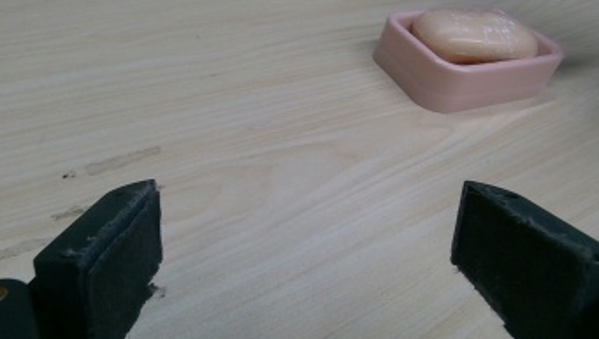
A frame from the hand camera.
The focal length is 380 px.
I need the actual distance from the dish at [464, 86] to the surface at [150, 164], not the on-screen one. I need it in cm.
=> Measured in 3D, the distance from the dish at [464, 86] to the surface at [150, 164] is 21.1 cm.
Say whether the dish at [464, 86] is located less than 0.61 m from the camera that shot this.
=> Yes.
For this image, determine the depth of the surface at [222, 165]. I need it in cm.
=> The z-distance from the camera to the surface at [222, 165] is 21.0 cm.
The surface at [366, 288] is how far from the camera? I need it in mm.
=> Looking through the camera, the surface at [366, 288] is about 175 mm away.
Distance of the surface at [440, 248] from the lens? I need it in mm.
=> Relative to the camera, the surface at [440, 248] sits at a depth of 197 mm.
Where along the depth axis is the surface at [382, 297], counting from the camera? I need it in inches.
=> In camera coordinates, the surface at [382, 297] has a depth of 6.8 in.
